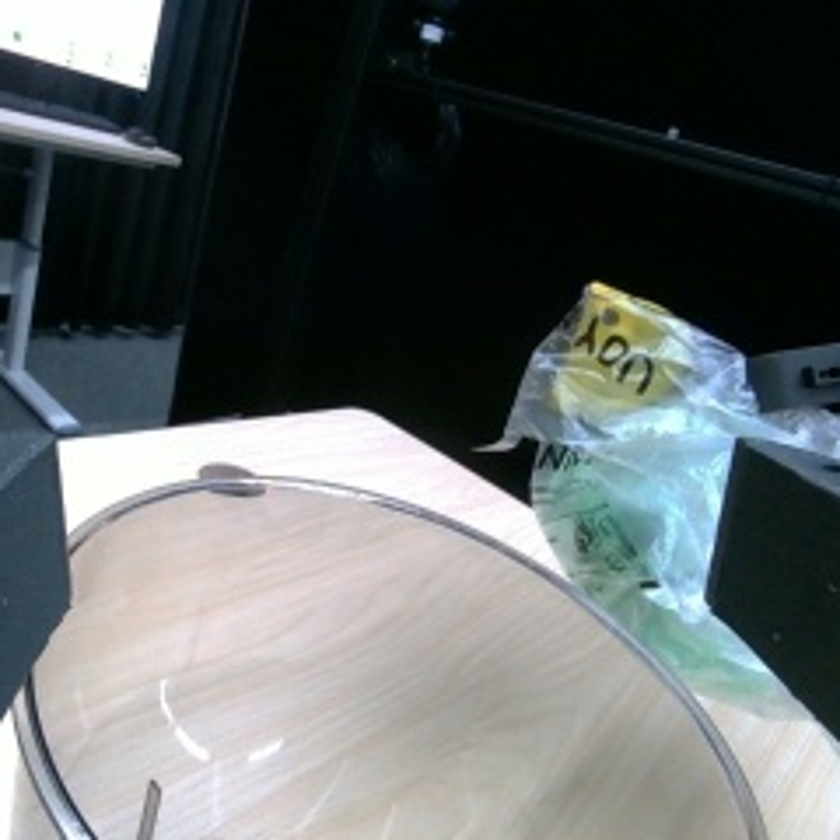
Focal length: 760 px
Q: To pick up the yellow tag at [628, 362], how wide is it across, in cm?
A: 4.3
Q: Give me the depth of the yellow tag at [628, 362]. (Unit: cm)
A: 30.5
